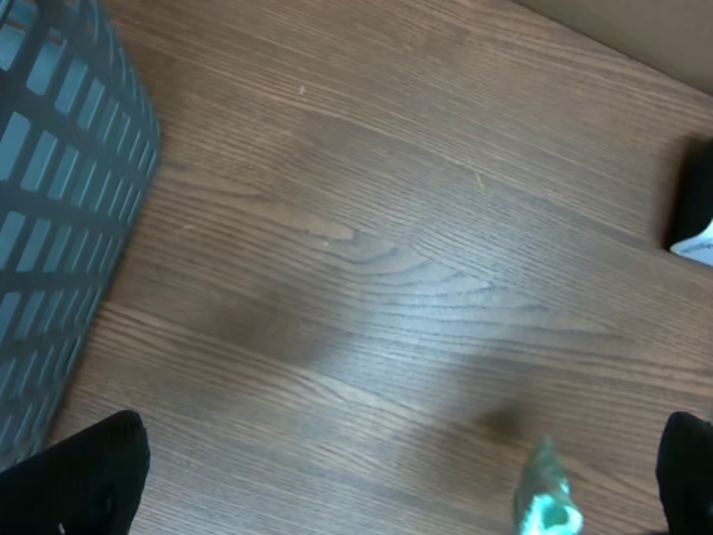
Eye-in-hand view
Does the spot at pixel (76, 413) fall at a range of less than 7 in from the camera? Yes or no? No
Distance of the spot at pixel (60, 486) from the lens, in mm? 74
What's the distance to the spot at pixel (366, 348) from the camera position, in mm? 411
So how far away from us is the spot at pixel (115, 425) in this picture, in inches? 3.5
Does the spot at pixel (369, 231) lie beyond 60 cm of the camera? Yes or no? No
